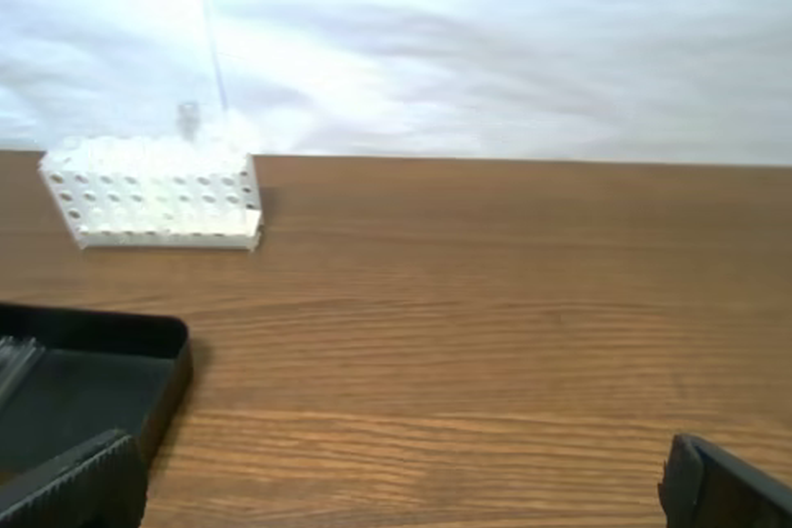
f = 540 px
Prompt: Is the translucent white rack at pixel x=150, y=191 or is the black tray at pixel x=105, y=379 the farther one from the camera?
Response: translucent white rack

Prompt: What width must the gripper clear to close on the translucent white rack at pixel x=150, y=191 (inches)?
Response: 4.0

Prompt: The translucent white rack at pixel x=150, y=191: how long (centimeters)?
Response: 18.6

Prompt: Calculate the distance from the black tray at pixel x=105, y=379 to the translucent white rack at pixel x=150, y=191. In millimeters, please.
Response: 179

